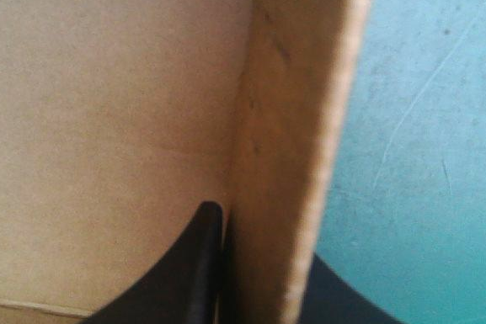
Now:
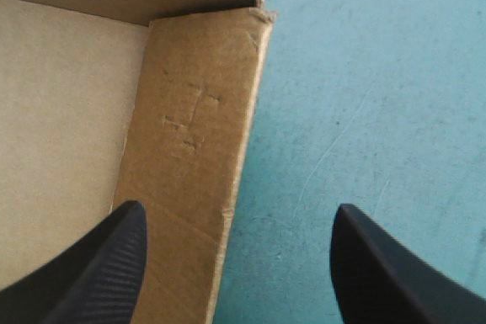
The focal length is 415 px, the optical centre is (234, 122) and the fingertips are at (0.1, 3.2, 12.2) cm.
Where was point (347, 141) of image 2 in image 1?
[462, 61]
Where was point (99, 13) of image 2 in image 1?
out of view
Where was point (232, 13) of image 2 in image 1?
out of view
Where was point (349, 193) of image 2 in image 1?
[465, 144]
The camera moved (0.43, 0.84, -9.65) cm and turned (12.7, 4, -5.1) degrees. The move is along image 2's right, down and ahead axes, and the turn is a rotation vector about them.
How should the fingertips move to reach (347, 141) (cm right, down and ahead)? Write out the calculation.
Match in image 1: (462, 61)
Lens distortion: small
Corrected for the turn = (462, 61) rotated by (-12.7, -4, 5.1) degrees = (425, 172)
Parallax in x = 425 - 347 = 78 px
Pixels from centre = 425 - 234 = 191 px
Depth = (focal length × move right - pixels from centre × move ahead) / parallax = (415 × 0.43 - 191 × (-9.65)) / 78 = (178.45 - (-1843.15)) / 78 = 2021.6 / 78 = 25.9 cm
Right of the camera = (x - centre x) × depth / focal length = (347 - 234) × 25.9 / 415 = 7.1 cm
Down from the camera = (y - centre y) × depth / focal length = (141 - 122) × 25.9 / 415 = 1.2 cm
From the fingertips = (right, down, depth) - fingertips = (7.1, 1.2, 25.9) - (0.1, 3.2, 12.2) = (7.0, -2.0, 13.7) cm
Between the fingers? no
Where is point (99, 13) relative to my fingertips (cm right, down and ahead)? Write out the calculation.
Match in image 1: out of view, so can't triangulate
Depth by eye ≈ 24.5 cm
Right of the camera = (x - centre x) × depth / focal length = (99 - 234) × 24.5 / 415 = -8.0 cm
Down from the camera = (y - centre y) × depth / focal length = (13 - 122) × 24.5 / 415 = -6.4 cm
From the fingertips = (right, down, depth) - fingertips = (-8.0, -6.4, 24.5) - (0.1, 3.2, 12.2) = (-8.1, -9.6, 12.3) cm
Between the fingers? no
